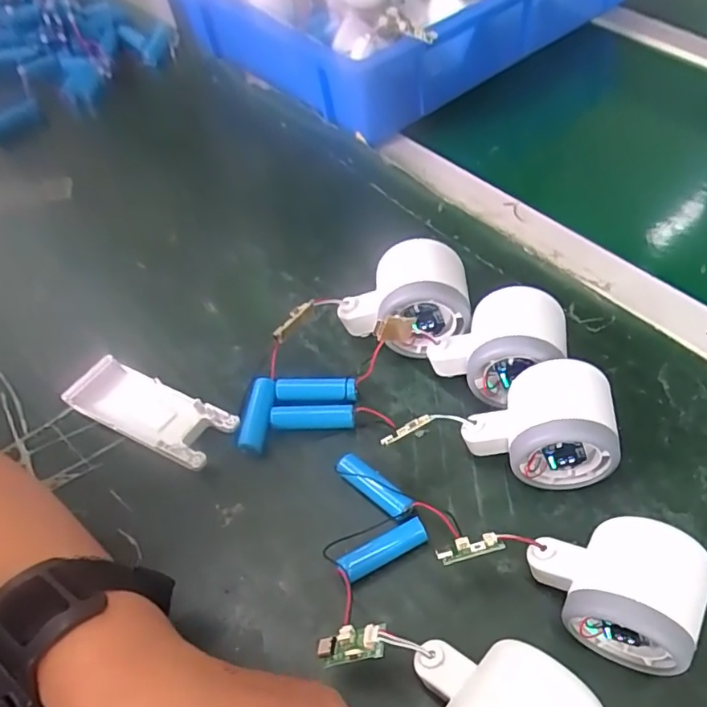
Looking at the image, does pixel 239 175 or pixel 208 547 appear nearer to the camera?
pixel 208 547

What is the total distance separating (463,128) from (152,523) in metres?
0.461

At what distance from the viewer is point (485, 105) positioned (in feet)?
1.979

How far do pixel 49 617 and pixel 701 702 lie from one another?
0.916 ft

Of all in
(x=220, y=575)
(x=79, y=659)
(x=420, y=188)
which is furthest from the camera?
(x=420, y=188)

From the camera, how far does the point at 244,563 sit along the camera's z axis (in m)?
0.311

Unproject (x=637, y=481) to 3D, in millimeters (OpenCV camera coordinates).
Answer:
(166, 75, 300)

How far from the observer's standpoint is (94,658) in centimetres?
20.5

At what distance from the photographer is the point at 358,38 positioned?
0.478 meters

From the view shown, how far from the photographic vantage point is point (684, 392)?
0.332 metres

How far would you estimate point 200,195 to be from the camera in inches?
21.63

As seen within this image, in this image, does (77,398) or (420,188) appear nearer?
(77,398)

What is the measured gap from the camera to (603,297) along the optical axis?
0.396 meters

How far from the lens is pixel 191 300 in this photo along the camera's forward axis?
17.77 inches

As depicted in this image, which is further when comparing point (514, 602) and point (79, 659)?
point (514, 602)

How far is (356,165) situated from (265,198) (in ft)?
0.265

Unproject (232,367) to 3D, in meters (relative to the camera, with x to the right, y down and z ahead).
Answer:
(-0.075, 0.014, 0.400)

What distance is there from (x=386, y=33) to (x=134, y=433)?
36.1cm

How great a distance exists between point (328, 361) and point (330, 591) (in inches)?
6.17

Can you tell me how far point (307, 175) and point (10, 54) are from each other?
13.97 inches

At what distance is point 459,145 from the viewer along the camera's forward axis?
59.6 cm

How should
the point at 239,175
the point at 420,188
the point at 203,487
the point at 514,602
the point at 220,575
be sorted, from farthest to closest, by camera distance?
the point at 239,175 > the point at 420,188 > the point at 203,487 > the point at 220,575 > the point at 514,602

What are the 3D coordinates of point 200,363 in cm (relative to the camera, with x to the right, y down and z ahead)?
(-9.6, 1.2, 40.6)
